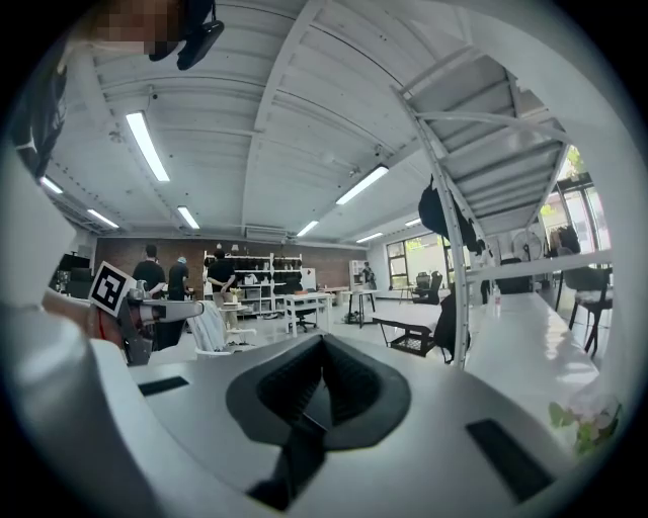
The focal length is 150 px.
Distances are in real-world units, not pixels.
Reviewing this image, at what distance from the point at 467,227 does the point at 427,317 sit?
103.4 cm

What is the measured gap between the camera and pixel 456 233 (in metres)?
0.377

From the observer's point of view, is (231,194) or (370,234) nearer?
(231,194)

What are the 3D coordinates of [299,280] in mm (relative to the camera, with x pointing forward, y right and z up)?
(3566, -671, -466)

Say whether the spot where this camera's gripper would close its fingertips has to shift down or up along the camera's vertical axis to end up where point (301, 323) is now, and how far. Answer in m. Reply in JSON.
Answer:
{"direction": "down", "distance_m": 1.291}

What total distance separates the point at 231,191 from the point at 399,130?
319.7 cm

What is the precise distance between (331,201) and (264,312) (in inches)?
146.69

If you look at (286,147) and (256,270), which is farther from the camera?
(256,270)

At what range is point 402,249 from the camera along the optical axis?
476.6 centimetres

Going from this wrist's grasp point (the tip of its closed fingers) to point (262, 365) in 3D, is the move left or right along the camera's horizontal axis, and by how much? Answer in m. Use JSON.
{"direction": "left", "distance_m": 0.027}

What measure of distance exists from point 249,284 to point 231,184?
9.460 feet

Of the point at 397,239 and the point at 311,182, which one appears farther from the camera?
the point at 397,239

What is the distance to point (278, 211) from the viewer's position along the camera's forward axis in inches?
150.65

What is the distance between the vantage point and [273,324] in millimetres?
3635

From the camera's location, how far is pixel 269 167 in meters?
2.238

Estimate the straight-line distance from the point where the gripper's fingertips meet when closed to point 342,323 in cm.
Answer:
368.4

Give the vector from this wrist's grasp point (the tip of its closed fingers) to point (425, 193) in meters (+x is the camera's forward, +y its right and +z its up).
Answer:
(0.394, 0.386, 0.314)

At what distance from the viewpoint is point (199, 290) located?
3.796 meters

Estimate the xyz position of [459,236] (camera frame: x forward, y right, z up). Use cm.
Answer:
(37.2, 39.7, 7.6)

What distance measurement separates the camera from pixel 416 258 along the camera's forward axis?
4.635 meters

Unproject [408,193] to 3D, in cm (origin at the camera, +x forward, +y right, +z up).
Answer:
(321.5, 193.4, 161.4)

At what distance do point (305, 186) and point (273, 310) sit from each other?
12.004 feet

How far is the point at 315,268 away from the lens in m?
5.311

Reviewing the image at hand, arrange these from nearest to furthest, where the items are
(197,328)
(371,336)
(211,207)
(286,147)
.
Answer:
(197,328) → (286,147) → (371,336) → (211,207)

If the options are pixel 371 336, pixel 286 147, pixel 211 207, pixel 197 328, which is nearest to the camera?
pixel 197 328

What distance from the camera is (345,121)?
4.971 ft

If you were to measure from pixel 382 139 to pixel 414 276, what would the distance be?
424.7 centimetres
